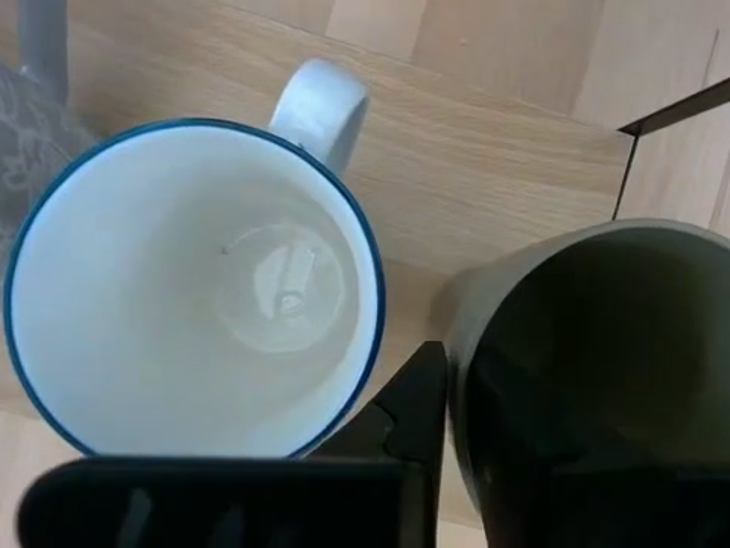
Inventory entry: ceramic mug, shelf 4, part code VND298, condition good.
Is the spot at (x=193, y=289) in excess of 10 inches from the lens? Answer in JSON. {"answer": false}
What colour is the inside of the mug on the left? White
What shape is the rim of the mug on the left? Round, like a circle
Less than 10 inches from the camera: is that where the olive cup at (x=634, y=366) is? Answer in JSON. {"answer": true}
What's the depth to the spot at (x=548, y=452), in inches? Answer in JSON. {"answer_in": 2.3}
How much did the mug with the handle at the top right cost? Can't tell from the photo
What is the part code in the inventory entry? VND298
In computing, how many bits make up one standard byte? Eight bits
